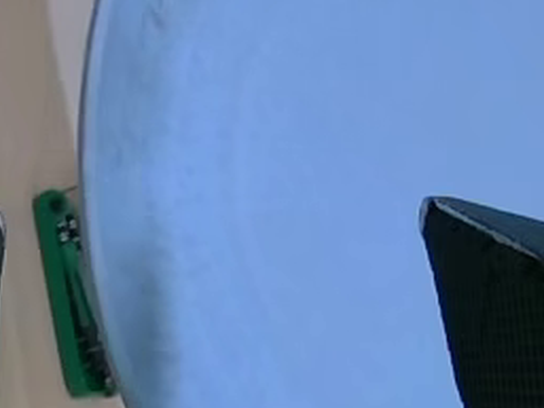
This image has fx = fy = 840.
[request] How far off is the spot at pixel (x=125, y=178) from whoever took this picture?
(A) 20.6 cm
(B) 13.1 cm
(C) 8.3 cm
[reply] B
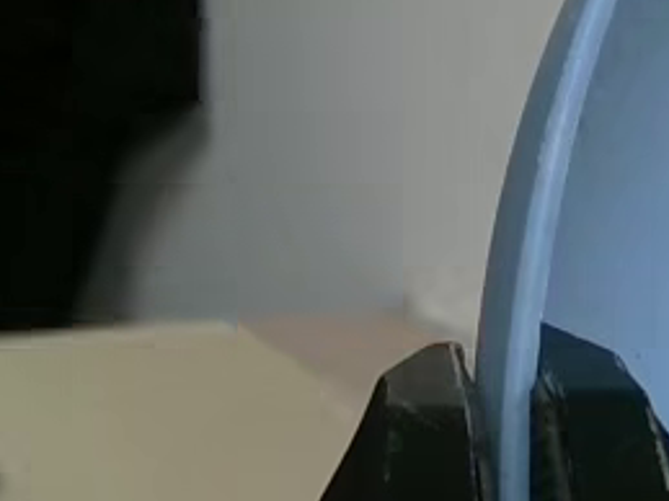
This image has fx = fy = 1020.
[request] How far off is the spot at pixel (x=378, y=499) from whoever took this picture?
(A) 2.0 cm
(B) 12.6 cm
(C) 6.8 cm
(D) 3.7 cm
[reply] C
